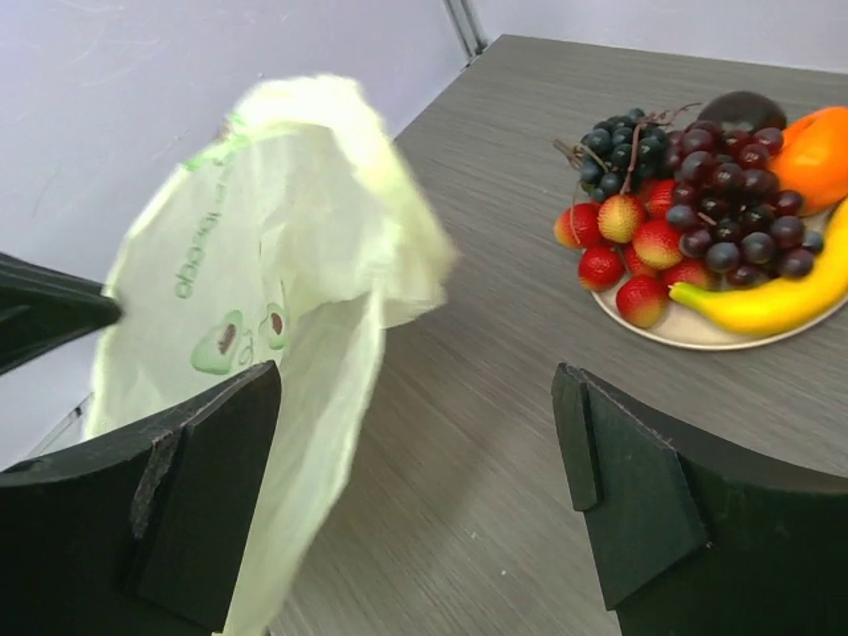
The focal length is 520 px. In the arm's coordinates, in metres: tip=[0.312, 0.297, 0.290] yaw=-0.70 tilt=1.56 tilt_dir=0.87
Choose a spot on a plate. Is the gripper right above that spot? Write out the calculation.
Plate: at (689, 338)
Spot straight below the gripper: (593, 579)
Gap right in the image ~ 0.105 m
Gap up in the image ~ 0.154 m
Image right, in the arm's axes = (cos(yaw), sin(yaw)) = (cos(-0.70), sin(-0.70)) = (0.765, -0.644)
Image up, in the arm's axes = (-sin(yaw), cos(yaw)) = (0.644, 0.765)
Move = gap right * image right + gap up * image up = 0.105 * (0.765, -0.644) + 0.154 * (0.644, 0.765) = (0.180, 0.050) m
Goal = tip + move = (0.312, 0.297) + (0.180, 0.050) = (0.492, 0.347) m
Length of the move = sqrt(0.180**2 + 0.050**2) = 0.187 m
Lined up (within 0.02 m)? 0.187 >= 0.02, so no
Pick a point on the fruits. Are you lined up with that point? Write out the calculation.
Fruits: at (689, 213)
Spot straight below the gripper: (593, 579)
Gap right in the image ~ 0.123 m
Gap up in the image ~ 0.197 m
Image right, in the arm's axes = (cos(yaw), sin(yaw)) = (cos(-0.70), sin(-0.70)) = (0.765, -0.644)
Image up, in the arm's axes = (-sin(yaw), cos(yaw)) = (0.644, 0.765)
Move = gap right * image right + gap up * image up = 0.123 * (0.765, -0.644) + 0.197 * (0.644, 0.765) = (0.221, 0.071) m
Goal = tip + move = (0.312, 0.297) + (0.221, 0.071) = (0.533, 0.368) m
Length of the move = sqrt(0.221**2 + 0.071**2) = 0.232 m
Lined up (within 0.02 m)? 0.232 >= 0.02, so no
